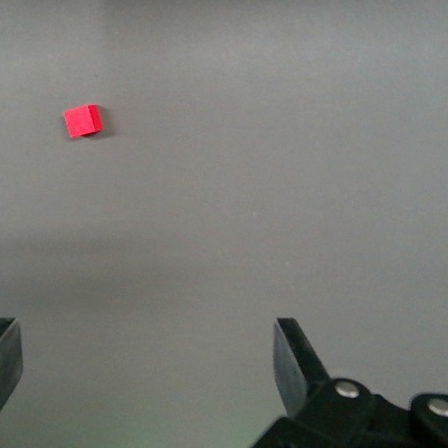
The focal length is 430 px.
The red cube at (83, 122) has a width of 1.9 inches.
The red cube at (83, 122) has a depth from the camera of 22.6 inches.
